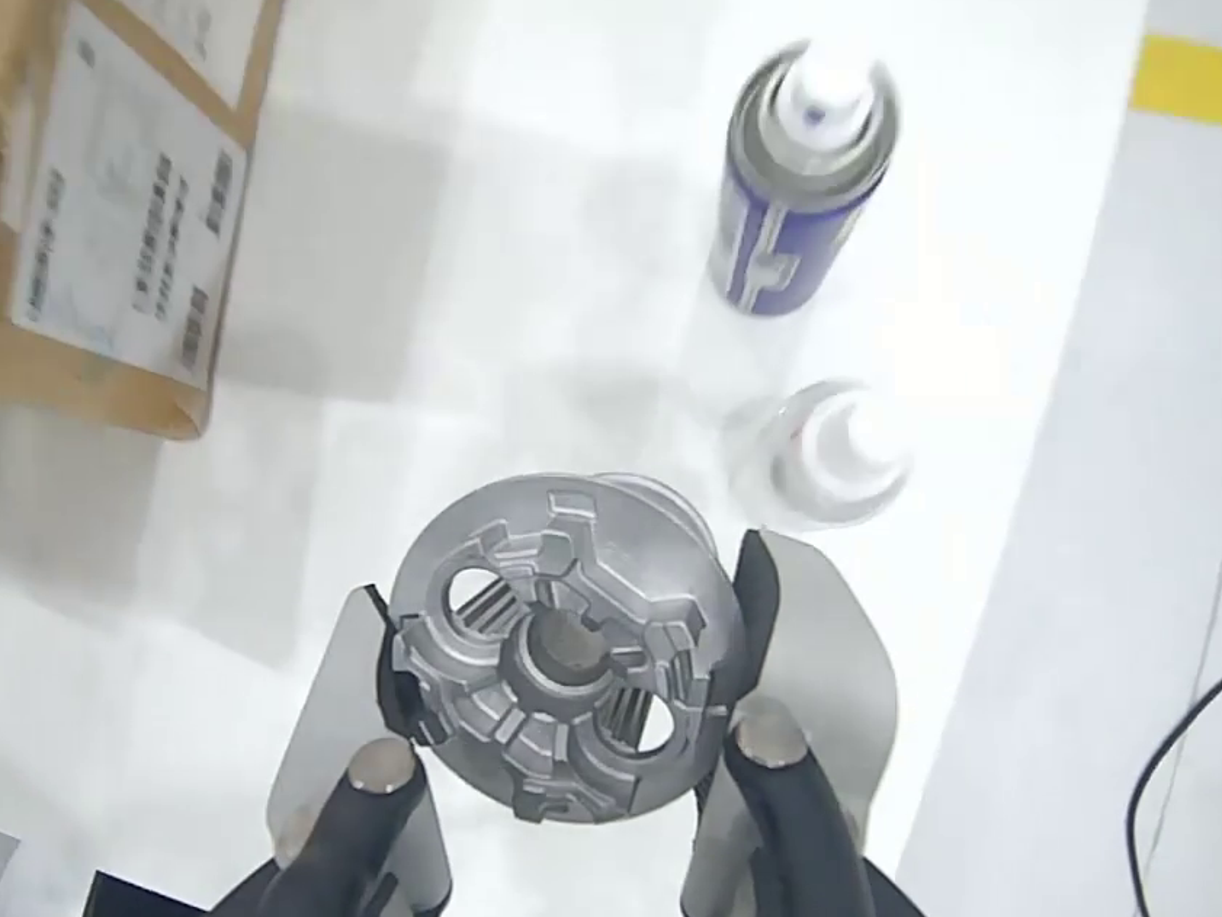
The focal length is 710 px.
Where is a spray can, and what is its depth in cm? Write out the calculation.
Position in the image: (796, 185)
Endpoints: (723, 157), (864, 204)
Apparent size = sqrt((864 - 723)^2 + (204 - 157)^2) = 149 px
Actual size: about 4.0 cm
Depth = focal length * actual size / apparent size = 710 * 4.0 / 149 = 19.1 cm
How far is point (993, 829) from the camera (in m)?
0.795
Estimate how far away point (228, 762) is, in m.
0.318
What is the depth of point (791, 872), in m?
0.073
